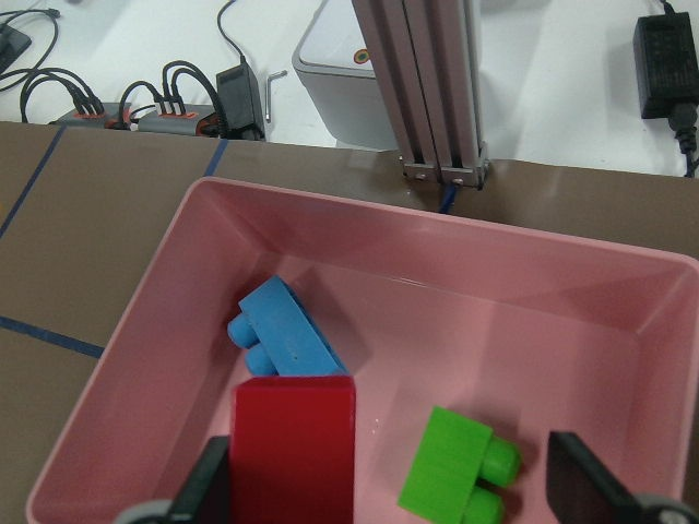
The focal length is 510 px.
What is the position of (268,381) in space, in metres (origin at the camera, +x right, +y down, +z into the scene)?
(-0.023, 0.032, 0.137)

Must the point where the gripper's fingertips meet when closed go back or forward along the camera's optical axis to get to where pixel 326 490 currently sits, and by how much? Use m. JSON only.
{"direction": "back", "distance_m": 0.032}

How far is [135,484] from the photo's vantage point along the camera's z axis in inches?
14.23

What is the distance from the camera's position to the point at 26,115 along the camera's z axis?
775 mm

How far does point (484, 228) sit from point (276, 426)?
190 millimetres

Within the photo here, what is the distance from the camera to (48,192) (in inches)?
22.56

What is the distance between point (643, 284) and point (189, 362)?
1.028ft

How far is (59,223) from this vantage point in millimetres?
545

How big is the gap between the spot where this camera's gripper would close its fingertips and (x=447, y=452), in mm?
160

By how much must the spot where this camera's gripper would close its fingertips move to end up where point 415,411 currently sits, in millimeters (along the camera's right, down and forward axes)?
(32, 46, 192)

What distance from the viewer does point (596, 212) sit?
376 millimetres

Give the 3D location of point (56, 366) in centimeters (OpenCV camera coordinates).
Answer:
(-27.2, 9.6, 46.6)

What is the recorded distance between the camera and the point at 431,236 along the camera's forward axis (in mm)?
314

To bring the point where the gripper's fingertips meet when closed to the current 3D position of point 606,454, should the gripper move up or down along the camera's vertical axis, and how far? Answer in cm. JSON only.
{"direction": "down", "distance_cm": 5.9}

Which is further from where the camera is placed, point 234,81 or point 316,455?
point 234,81

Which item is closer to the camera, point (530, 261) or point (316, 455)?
point (316, 455)

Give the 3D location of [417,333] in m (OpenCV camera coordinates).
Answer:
(0.049, 0.053, 0.374)

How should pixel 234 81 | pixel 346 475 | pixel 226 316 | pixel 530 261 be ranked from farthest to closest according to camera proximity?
pixel 234 81 → pixel 226 316 → pixel 530 261 → pixel 346 475

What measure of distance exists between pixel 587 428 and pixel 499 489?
6.6cm

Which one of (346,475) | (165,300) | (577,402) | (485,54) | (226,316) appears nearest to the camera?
(346,475)

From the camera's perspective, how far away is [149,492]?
374mm

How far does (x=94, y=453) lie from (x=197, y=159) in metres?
0.30

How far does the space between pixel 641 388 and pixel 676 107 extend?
0.958 ft

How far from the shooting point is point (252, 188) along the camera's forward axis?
1.127ft

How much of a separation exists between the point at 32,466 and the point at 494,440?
1.262 feet

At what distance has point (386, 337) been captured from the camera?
38.0 centimetres

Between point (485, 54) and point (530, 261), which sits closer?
point (530, 261)
